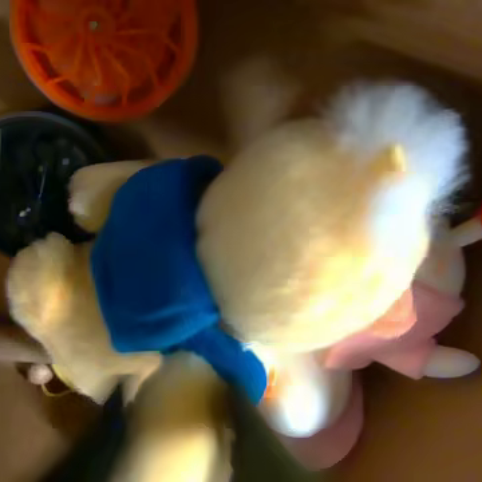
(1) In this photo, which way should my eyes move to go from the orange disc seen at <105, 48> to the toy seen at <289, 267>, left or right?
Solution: right
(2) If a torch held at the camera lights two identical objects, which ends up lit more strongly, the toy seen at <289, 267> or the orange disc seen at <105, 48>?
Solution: the toy
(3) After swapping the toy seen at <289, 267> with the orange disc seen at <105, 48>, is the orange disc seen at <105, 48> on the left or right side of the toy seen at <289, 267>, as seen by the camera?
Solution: right
